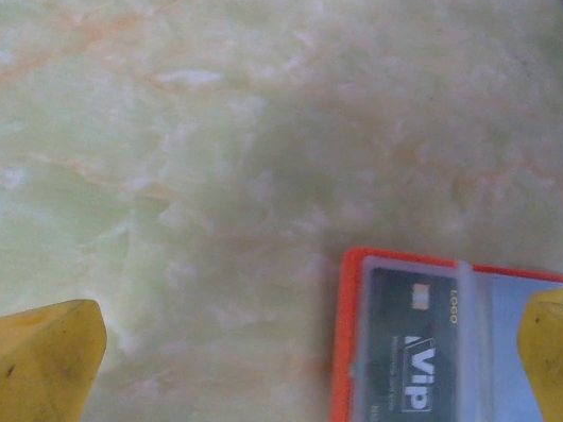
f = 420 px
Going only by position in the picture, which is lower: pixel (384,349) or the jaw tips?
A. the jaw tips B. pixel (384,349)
B.

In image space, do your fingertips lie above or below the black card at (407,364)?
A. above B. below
A.

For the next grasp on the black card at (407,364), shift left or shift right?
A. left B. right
B.

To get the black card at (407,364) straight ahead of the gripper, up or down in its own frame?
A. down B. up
A.

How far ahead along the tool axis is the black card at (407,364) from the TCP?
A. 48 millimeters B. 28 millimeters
A.

